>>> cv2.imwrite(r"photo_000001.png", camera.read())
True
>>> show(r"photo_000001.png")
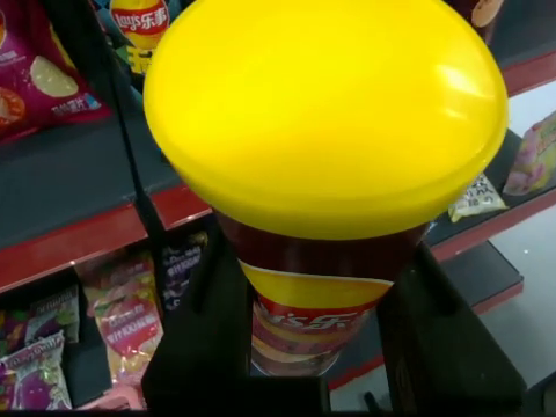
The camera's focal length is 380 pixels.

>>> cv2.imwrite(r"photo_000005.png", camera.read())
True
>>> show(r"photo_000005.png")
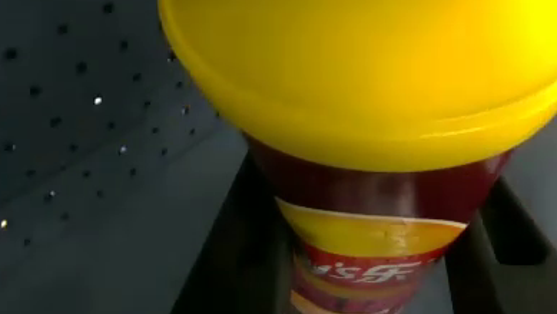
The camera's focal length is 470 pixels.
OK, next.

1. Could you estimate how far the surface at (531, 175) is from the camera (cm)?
31.5
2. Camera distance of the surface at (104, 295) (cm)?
29.1
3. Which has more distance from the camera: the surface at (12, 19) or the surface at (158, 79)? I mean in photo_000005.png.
surface at (158, 79)
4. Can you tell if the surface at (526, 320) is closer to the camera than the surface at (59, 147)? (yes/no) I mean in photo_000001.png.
No
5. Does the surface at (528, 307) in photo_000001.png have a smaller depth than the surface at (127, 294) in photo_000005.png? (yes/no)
No
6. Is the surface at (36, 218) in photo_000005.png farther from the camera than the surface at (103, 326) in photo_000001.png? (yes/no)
No
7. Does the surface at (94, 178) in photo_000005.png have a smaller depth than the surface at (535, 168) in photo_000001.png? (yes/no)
Yes
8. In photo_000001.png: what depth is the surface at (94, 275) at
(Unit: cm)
78.4
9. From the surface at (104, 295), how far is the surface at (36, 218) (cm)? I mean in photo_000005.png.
6.5
